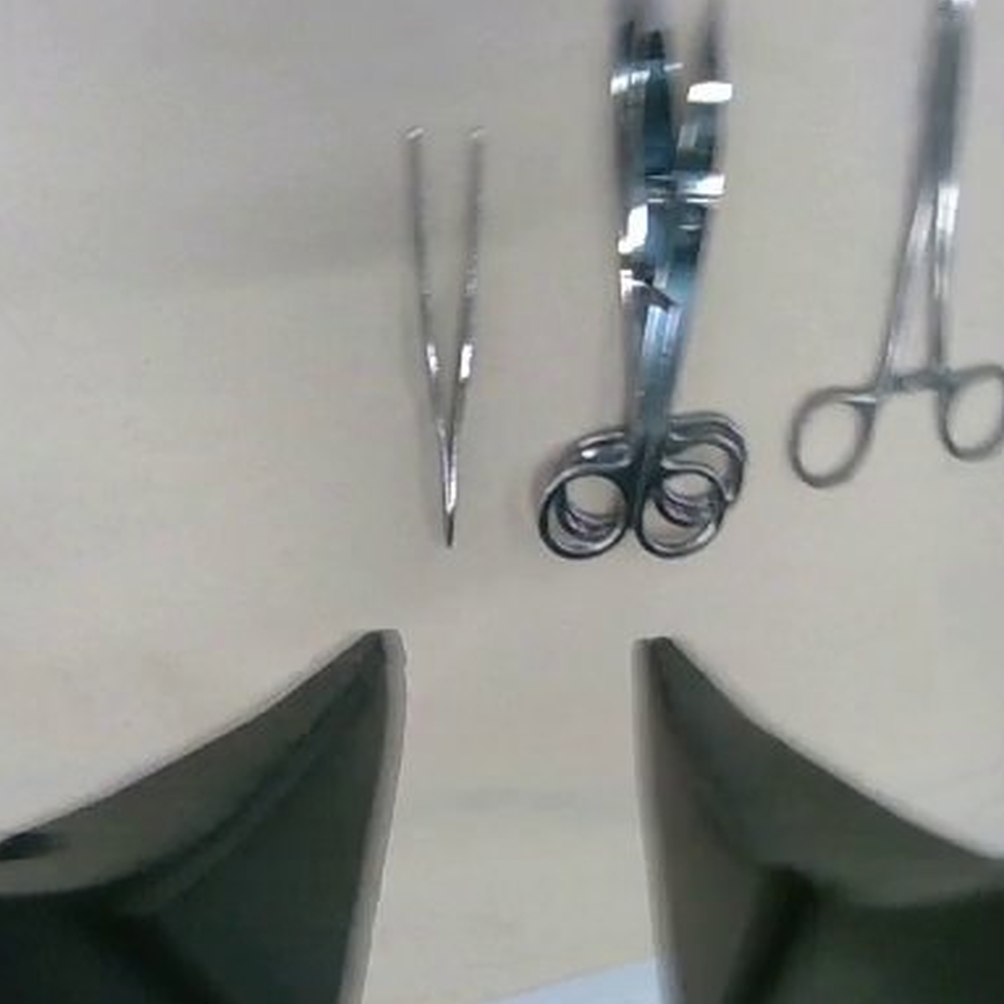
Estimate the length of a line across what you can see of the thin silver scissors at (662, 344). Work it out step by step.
Physical size ≈ 12.8 cm
Opposite edges: (635, 533), (713, 1)
Apparent size = √((713 − 635)² + (533 − 1)²) = 538 px
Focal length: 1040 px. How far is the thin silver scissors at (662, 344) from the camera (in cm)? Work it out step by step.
Distance from the camera = focal length × physical size / apparent size = 1040 × 12.8 / 538 = 24.7 cm
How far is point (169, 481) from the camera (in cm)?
24.4
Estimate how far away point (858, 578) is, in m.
0.31
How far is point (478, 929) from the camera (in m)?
0.34
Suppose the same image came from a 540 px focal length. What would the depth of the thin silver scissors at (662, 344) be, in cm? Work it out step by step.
Distance from the camera = focal length × physical size / apparent size = 540 × 12.8 / 538 = 12.8 cm
